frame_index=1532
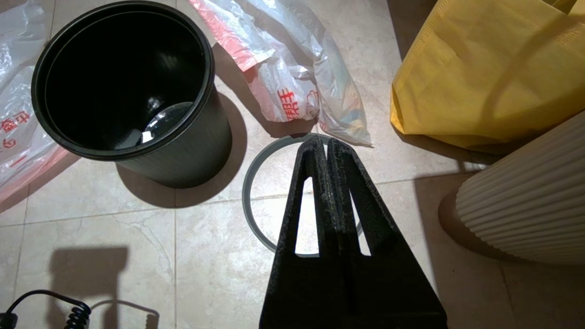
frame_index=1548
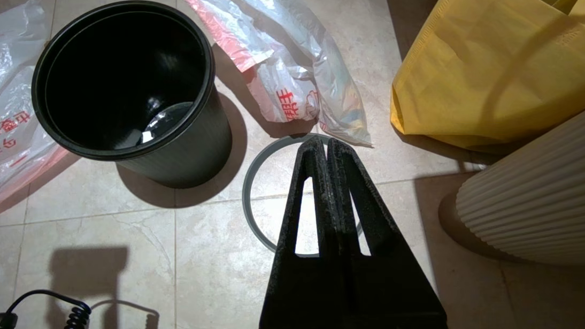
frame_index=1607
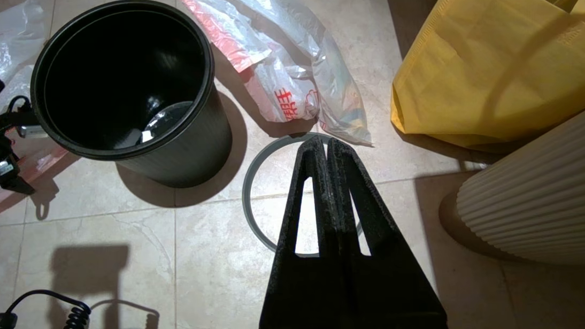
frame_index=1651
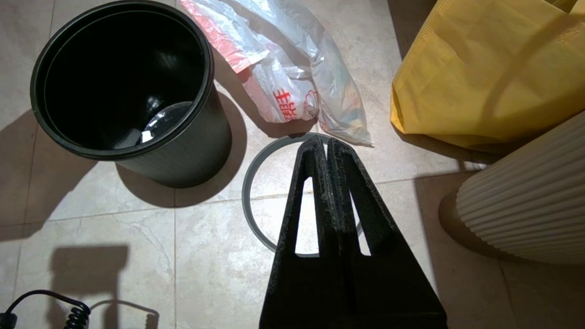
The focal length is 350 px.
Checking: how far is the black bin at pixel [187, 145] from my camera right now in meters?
0.513 metres
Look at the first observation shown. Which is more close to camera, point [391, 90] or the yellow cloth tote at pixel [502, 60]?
the yellow cloth tote at pixel [502, 60]
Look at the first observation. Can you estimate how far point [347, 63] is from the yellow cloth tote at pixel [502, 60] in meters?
0.365 metres
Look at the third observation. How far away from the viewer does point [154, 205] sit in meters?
0.692 metres
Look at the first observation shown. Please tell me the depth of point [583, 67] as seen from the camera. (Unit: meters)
0.378 metres
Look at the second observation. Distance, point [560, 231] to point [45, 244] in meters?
0.850 metres
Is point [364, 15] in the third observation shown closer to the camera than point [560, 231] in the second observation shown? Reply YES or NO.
NO
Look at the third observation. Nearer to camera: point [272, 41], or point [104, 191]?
point [272, 41]
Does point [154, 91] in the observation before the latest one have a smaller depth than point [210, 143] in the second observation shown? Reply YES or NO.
NO
